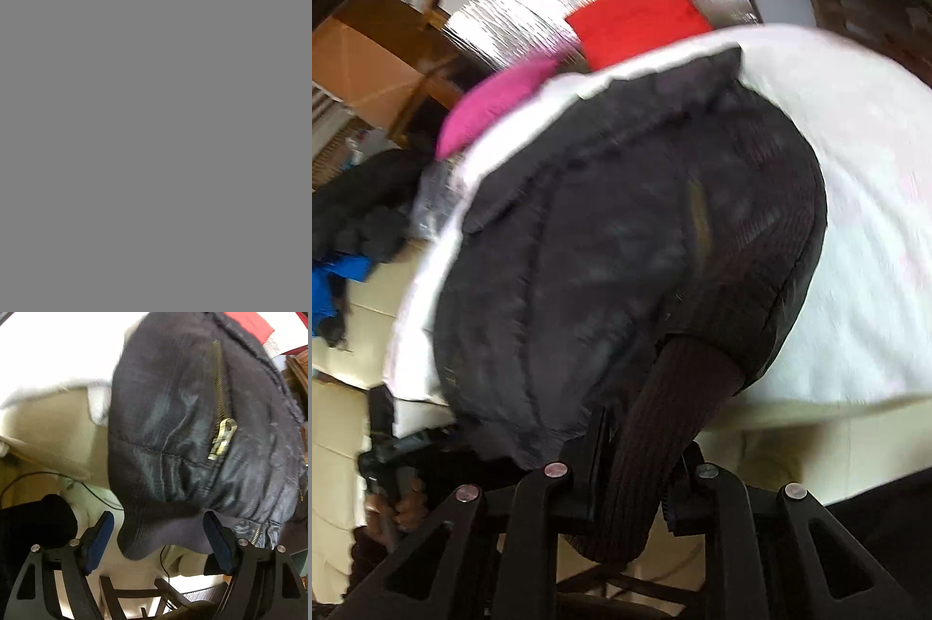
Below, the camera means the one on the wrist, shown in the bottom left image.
<question>Depth reading at the surface at (120,435)?</question>
<answer>88 millimetres</answer>
<question>Range to the dark quilted jacket at (181,435)?</question>
<answer>95 millimetres</answer>
<question>depth of the surface at (170,375)</question>
<answer>81 millimetres</answer>
<question>What distance is the brass zipper at (223,439) from the camera at?</question>
<answer>104 millimetres</answer>
